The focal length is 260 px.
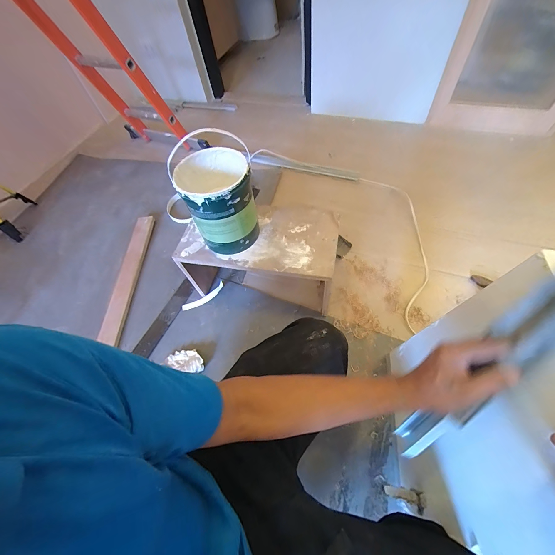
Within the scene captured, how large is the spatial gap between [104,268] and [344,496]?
1163 mm

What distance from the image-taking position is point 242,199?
0.60 m

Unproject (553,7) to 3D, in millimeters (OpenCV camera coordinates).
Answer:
(1129, -1102, 1082)

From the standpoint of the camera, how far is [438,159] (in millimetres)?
1175

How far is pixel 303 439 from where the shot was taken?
0.51 metres

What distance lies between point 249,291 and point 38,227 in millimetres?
1066

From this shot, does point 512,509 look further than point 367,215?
No

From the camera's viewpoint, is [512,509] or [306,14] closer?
[512,509]

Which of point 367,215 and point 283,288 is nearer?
point 283,288

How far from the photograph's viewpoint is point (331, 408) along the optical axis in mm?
369

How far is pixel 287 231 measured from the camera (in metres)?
0.75

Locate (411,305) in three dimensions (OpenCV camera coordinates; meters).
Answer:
(0.429, 0.088, 0.847)

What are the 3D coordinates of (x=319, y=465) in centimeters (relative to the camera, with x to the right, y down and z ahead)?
(10.3, 46.3, 65.1)

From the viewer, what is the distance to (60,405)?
172mm

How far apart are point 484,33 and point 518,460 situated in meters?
1.76

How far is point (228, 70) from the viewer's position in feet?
6.09

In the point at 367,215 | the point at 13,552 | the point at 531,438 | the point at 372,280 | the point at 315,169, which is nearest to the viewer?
the point at 13,552

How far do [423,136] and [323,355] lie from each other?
49.89 inches

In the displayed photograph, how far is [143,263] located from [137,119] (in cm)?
76.6

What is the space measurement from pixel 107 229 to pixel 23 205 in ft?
1.54

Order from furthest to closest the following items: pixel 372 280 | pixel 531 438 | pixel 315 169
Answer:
pixel 315 169
pixel 372 280
pixel 531 438

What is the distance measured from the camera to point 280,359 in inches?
19.53

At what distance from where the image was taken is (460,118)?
1197 millimetres
